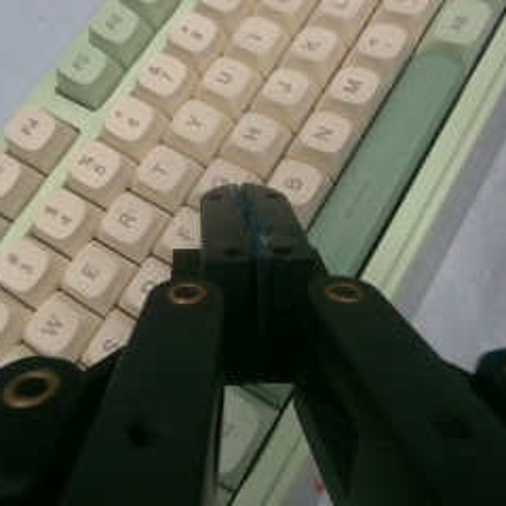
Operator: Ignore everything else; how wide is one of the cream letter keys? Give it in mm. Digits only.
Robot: 18
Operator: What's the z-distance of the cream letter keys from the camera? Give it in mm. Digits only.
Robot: 144
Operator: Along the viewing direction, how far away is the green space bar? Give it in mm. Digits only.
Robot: 134
